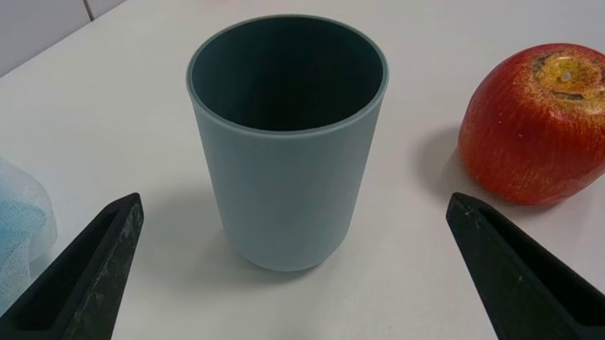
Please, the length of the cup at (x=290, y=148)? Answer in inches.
4.2
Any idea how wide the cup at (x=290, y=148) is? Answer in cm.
6.5
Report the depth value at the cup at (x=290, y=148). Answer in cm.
13.0
